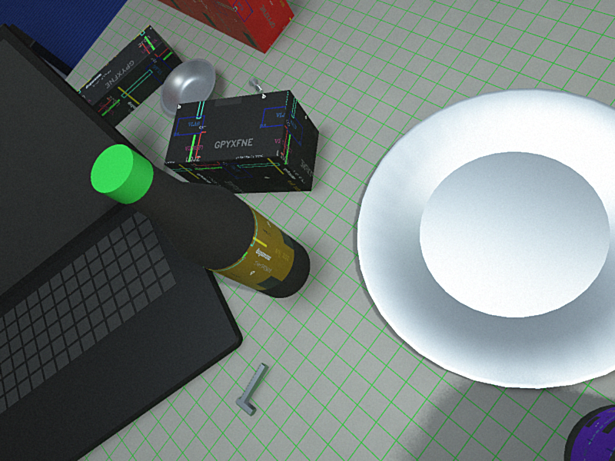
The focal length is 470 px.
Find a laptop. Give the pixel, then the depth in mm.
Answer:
(84, 280), 545 mm

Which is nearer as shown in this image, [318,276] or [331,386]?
[331,386]

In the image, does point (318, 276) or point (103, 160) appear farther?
point (318, 276)

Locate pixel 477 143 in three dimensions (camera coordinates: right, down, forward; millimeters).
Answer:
(153, -79, 426)

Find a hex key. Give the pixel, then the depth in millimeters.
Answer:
(250, 390), 432 millimeters

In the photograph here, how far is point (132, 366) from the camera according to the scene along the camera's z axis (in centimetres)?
48.3

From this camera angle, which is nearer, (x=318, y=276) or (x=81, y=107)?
(x=318, y=276)

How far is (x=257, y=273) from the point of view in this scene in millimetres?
385

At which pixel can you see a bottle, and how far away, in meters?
(205, 223), 0.317 meters

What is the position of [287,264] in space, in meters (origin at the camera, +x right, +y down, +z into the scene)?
(-0.017, 0.030, 0.413)

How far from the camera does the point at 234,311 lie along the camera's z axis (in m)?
0.473

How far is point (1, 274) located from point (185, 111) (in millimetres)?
310

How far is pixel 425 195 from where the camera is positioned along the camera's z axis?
1.415ft

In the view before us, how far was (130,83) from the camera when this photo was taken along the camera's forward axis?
59.5 centimetres

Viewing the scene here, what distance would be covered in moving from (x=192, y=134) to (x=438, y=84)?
0.248 meters

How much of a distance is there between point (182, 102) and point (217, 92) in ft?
0.157

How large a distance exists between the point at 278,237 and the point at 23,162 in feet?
1.003

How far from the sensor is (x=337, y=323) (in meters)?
0.429

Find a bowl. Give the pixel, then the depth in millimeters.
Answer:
(188, 84), 597 millimeters

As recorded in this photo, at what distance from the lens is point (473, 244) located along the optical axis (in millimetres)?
403

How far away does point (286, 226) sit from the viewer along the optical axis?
482mm
